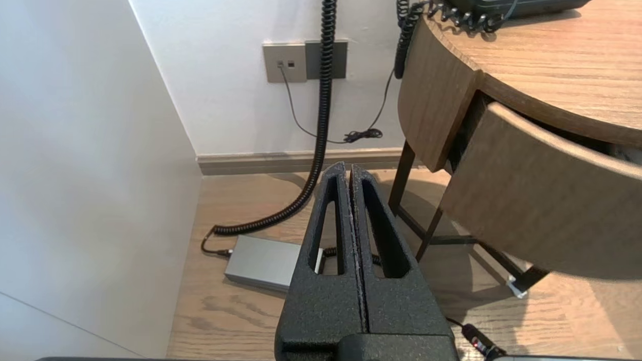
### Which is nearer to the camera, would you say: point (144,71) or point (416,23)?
Point (416,23)

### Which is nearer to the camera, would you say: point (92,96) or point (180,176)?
Point (92,96)

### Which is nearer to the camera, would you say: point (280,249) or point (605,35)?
Point (605,35)

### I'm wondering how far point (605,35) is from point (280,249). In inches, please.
24.5 inches

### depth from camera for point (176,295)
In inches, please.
28.6 inches

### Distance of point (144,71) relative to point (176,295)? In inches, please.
18.4 inches

